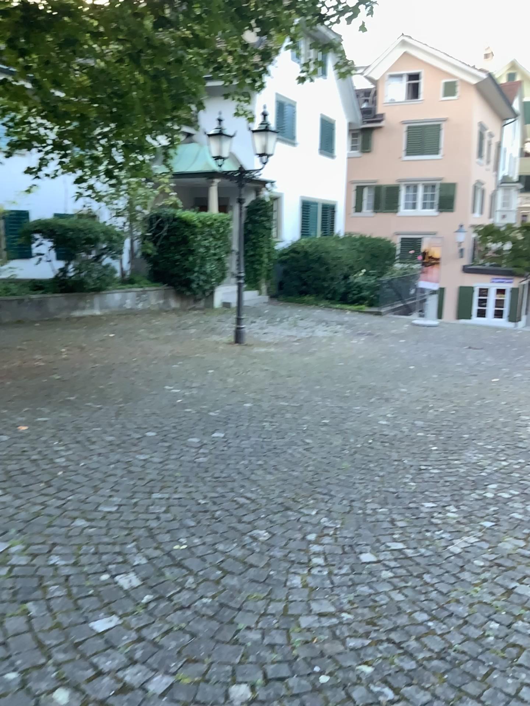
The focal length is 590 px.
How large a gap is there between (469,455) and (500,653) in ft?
8.35

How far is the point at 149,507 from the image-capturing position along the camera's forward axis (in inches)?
129

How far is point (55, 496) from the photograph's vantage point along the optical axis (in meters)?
3.33

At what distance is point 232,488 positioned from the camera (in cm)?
366

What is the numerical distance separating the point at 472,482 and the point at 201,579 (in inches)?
85.8

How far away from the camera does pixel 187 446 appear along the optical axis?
14.5ft

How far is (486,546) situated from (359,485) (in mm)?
982

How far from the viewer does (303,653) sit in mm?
2090

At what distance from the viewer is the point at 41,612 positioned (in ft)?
7.36

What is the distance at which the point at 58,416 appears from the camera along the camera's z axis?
489cm

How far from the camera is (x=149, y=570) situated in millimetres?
2588

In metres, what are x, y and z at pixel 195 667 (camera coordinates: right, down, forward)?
(-0.23, 1.09, 2.00)

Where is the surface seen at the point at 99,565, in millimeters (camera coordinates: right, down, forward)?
(-725, 971, 2604)

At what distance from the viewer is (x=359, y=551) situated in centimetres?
288

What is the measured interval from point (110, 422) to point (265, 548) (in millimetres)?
2392

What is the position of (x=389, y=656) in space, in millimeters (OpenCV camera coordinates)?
(442, 1099, 2086)

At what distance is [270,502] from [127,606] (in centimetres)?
130
